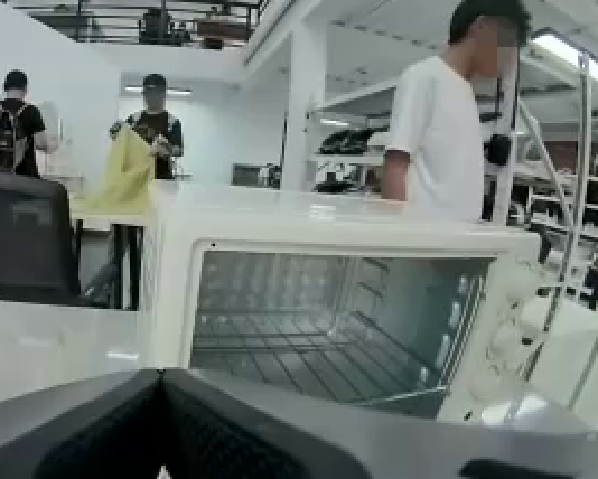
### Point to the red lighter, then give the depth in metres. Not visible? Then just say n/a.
n/a

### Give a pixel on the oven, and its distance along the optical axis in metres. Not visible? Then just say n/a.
337,307, 0.57 m

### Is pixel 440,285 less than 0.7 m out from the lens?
yes

